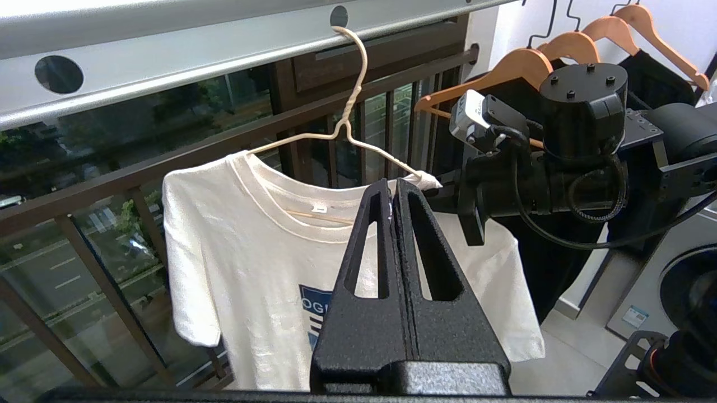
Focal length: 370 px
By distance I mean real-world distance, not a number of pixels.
If I drew a straight line from the spot at column 47, row 332 to the spot at column 28, row 182, how long would it be?
=> 34.3 cm.
Tell me which of the spot at column 116, row 55 and the spot at column 74, row 271 sits nearer to the lens.
=> The spot at column 116, row 55.
Kindly provide the distance between the spot at column 108, row 305 and the spot at column 56, row 67.
=> 79.1 cm.
Estimate, in the real 3D scene, the distance from the spot at column 116, row 55 to the spot at column 74, row 271.
=> 71.0 cm.
